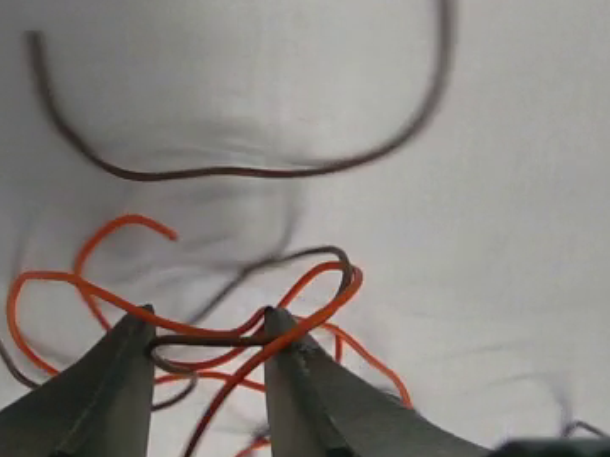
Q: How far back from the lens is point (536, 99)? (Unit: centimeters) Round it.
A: 16
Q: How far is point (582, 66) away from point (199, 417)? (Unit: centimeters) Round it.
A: 13
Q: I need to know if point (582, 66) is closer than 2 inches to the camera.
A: No.
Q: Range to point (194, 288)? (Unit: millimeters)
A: 160
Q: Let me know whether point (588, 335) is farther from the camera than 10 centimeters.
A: Yes.
